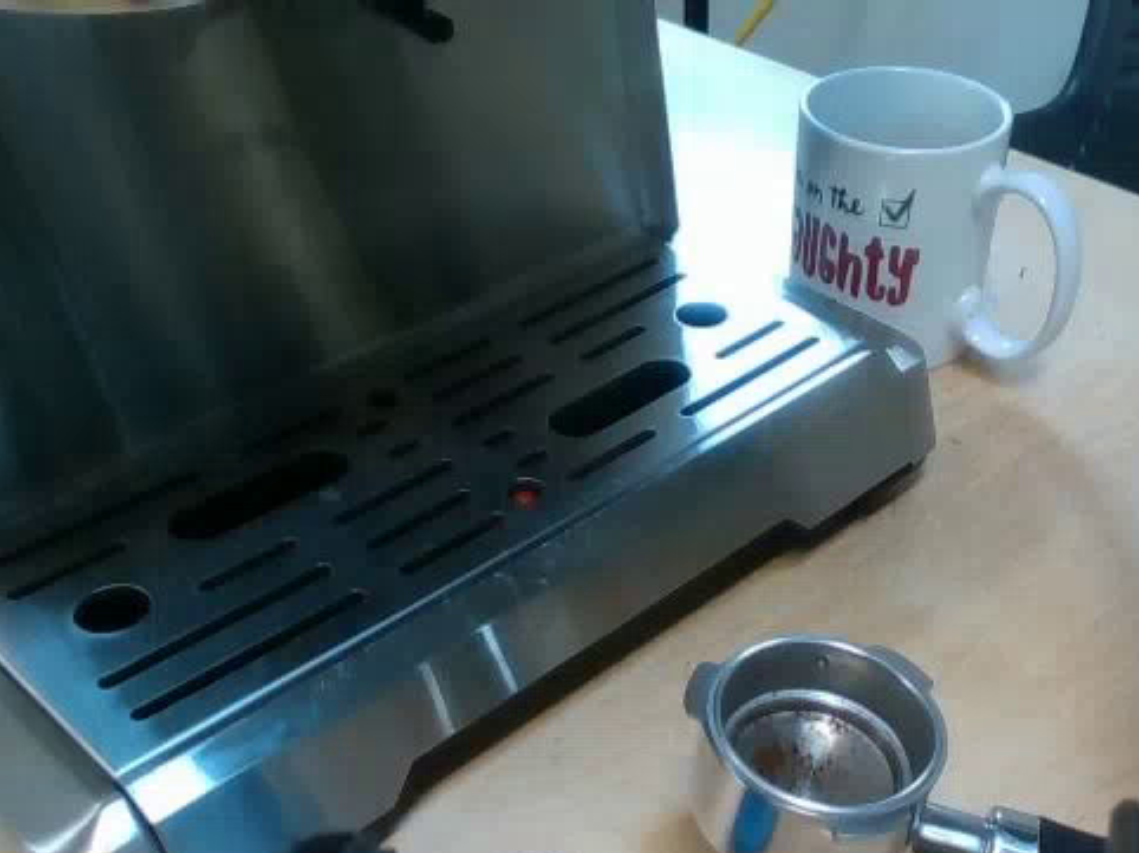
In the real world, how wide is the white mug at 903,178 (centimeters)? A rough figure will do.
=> 11 centimeters
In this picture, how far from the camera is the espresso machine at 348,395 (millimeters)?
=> 460 millimeters
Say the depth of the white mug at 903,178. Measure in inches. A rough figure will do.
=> 21 inches
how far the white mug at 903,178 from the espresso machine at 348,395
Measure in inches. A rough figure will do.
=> 9 inches
